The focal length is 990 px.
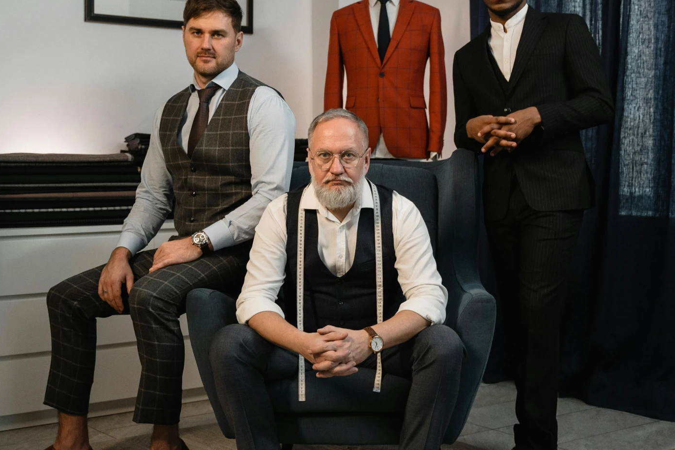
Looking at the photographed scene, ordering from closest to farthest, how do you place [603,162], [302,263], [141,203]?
[302,263] < [141,203] < [603,162]

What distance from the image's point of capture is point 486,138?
2.79m

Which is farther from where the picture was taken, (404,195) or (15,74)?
(15,74)

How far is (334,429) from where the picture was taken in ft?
8.10

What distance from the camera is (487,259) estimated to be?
14.3ft

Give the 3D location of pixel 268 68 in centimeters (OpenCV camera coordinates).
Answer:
(-32, -73, 461)

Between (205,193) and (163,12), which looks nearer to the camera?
(205,193)

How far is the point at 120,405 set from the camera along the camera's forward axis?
3.77m

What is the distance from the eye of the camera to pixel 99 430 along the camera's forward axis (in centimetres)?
347

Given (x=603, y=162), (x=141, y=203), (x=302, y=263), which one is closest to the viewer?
(x=302, y=263)

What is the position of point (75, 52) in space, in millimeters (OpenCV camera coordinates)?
(-1082, -712, 4074)

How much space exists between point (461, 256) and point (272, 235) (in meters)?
0.61

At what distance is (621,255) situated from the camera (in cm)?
381

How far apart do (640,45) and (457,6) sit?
1.03 meters

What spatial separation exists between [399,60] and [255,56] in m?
0.99

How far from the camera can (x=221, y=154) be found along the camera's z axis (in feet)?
9.23

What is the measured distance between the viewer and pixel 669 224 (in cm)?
364

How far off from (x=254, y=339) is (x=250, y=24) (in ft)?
8.05

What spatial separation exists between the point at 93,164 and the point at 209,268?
1.13m

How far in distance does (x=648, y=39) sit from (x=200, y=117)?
1847 millimetres

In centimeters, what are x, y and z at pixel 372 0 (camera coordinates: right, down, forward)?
(14, -89, 389)

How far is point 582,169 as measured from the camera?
9.13ft
